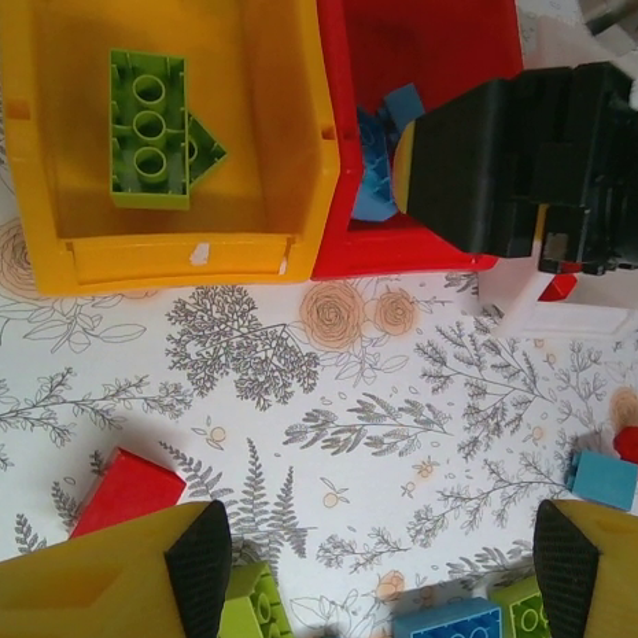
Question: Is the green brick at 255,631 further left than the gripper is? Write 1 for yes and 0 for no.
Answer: 1

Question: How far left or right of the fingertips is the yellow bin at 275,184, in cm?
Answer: Approximately 5.2 centimetres to the left.

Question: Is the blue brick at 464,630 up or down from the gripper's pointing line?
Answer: You'd move down.

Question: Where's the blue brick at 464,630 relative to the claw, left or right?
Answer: Right, no doubt.

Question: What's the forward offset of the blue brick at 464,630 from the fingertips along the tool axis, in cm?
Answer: Something like 13.1 centimetres.

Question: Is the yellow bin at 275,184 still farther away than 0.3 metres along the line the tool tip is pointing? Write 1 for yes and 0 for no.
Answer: 0

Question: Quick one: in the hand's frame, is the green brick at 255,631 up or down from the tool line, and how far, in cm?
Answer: Move the gripper 15.2 centimetres down.

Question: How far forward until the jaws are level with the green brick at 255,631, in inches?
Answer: 3.3 inches.

